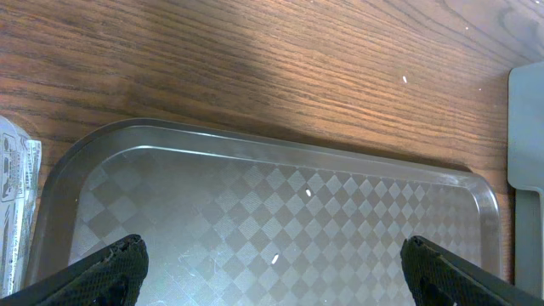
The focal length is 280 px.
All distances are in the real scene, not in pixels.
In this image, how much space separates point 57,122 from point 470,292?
19.7 centimetres

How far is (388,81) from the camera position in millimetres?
272

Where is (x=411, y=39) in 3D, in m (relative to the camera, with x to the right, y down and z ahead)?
(0.147, -0.122, 0.293)

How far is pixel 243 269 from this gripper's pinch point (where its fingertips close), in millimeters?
108

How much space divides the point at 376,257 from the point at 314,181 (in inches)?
3.66

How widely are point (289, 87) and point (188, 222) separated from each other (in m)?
0.13

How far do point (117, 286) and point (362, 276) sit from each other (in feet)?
0.67

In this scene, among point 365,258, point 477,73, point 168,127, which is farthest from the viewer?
point 477,73

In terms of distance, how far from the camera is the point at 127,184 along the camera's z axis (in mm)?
164

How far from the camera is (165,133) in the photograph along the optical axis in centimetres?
16.9

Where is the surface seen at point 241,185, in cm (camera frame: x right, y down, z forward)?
(-2.3, 2.3, 19.5)

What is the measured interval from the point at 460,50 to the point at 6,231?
1.413 ft

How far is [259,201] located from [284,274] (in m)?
0.06

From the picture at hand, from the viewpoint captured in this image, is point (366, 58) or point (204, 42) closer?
point (204, 42)

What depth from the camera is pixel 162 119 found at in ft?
0.58

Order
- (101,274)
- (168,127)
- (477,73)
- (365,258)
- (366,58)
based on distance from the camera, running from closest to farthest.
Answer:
1. (101,274)
2. (168,127)
3. (365,258)
4. (366,58)
5. (477,73)

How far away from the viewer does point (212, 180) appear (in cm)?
18.6

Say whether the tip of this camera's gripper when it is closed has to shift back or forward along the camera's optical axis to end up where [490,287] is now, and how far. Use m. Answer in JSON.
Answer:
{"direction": "back", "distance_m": 0.034}

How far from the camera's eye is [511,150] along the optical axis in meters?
0.35

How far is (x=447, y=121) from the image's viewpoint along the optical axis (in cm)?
30.8

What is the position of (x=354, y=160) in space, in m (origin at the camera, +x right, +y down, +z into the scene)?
(0.069, 0.006, 0.235)

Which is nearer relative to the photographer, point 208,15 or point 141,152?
point 141,152

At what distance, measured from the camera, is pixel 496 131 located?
351mm

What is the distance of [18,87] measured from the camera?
147 millimetres

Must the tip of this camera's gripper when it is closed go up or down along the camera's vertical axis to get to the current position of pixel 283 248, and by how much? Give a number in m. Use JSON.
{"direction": "down", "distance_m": 0.037}

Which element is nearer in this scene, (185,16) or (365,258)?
(185,16)

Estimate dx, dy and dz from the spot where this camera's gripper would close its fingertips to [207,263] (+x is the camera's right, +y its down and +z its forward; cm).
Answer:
(-4.3, 3.9, 8.5)
